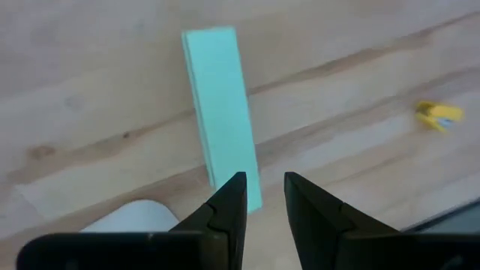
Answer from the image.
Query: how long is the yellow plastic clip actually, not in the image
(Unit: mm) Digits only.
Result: 36
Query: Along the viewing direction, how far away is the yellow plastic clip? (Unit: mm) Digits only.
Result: 222
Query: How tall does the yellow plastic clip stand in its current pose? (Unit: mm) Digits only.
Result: 17
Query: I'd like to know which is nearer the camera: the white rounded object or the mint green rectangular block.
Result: mint green rectangular block
